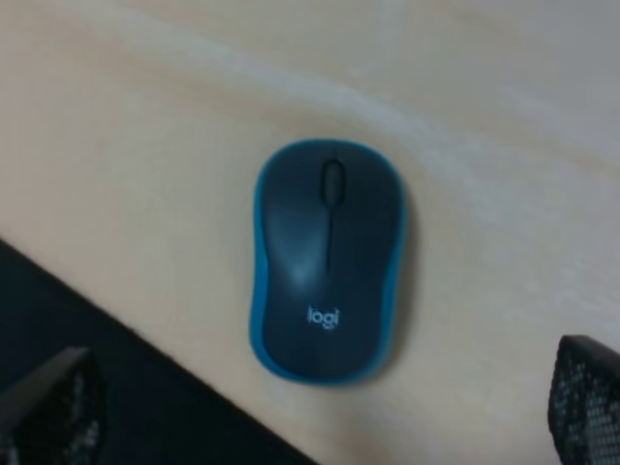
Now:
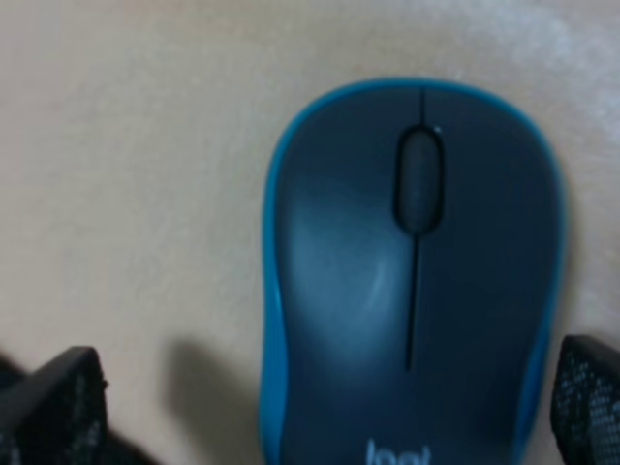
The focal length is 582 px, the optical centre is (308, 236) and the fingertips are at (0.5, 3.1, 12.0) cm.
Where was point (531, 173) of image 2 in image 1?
[384, 182]
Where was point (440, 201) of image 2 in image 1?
[341, 194]
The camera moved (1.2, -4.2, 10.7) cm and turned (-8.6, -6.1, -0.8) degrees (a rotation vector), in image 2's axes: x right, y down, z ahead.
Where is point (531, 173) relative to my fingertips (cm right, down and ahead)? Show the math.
Match in image 1: (384, 182)
Lens distortion: small
With the camera's turn undone = (384, 182) rotated by (8.6, 6.1, 0.8) degrees = (453, 91)
Shift in y = 91 - 173 = -82 px
Pixels from centre = 91 - 236 = -145 px
Depth = (focal length * move down - pixels from centre * move ahead) / shift = (582 * (-4.2) - (-145) * 10.7) / (-82) = (-2444.4 - (-1551.5)) / (-82) = -892.9 / (-82) = 10.9 cm
Right of the camera = (x - centre x) * depth / focal length = (531 - 308) * 10.9 / 582 = 4.2 cm
Down from the camera = (y - centre y) * depth / focal length = (173 - 236) * 10.9 / 582 = -1.2 cm
From the fingertips = (right, down, depth) - fingertips = (4.2, -1.2, 10.9) - (0.5, 3.1, 12.0) = (3.7, -4.3, -1.1) cm
Between the fingers? no
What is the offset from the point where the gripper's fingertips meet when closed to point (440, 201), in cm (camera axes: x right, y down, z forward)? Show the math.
Match in image 1: (341, 194)
Lens distortion: small
With the camera's turn undone = (341, 194) rotated by (8.6, 6.1, 0.8) degrees = (407, 104)
Shift in y = 104 - 201 = -97 px
Pixels from centre = 104 - 236 = -132 px
Depth = (focal length * move down - pixels from centre * move ahead) / shift = (582 * (-4.2) - (-132) * 10.7) / (-97) = (-2444.4 - (-1412.4)) / (-97) = -1032 / (-97) = 10.6 cm
Right of the camera = (x - centre x) * depth / focal length = (440 - 308) * 10.6 / 582 = 2.4 cm
Down from the camera = (y - centre y) * depth / focal length = (201 - 236) * 10.6 / 582 = -0.6 cm
From the fingertips = (right, down, depth) - fingertips = (2.4, -0.6, 10.6) - (0.5, 3.1, 12.0) = (1.9, -3.7, -1.4) cm
Between the fingers? no
